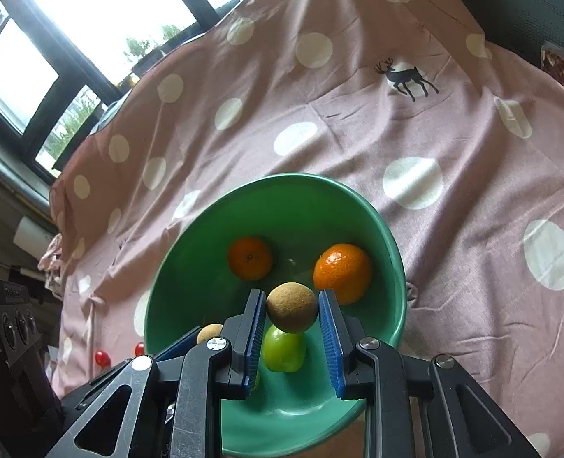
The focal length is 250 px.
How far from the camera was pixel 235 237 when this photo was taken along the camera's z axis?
0.24m

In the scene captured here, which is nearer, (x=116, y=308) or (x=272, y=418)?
(x=272, y=418)

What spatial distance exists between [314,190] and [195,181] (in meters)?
0.29

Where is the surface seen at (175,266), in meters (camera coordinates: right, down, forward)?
(-0.100, 0.035, 0.221)

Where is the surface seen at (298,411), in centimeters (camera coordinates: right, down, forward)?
(1.1, 14.1, 15.9)

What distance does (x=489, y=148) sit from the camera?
19.1 cm

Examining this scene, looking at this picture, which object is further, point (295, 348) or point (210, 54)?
point (210, 54)

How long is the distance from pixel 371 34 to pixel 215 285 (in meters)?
0.42

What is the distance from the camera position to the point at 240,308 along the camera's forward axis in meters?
0.24

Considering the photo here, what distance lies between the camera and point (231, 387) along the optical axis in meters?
0.07

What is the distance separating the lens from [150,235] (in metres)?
0.39

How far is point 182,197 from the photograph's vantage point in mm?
414

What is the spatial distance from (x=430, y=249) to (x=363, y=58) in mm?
320

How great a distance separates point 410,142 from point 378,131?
42 mm

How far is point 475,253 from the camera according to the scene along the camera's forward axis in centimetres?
16.3

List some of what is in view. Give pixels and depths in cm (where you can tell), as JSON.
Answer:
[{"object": "green fruit", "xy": [283, 350], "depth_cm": 17.0}, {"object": "window", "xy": [67, 10]}, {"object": "bowl", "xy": [195, 261], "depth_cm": 23.3}]

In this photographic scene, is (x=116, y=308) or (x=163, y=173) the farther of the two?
(x=163, y=173)

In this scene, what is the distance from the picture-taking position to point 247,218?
0.752 feet
